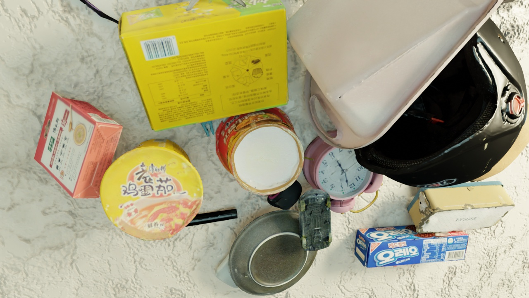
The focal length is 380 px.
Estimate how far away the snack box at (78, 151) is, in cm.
55.1
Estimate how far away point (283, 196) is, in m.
0.627
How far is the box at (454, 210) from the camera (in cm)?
70.3
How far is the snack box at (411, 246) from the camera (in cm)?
72.4
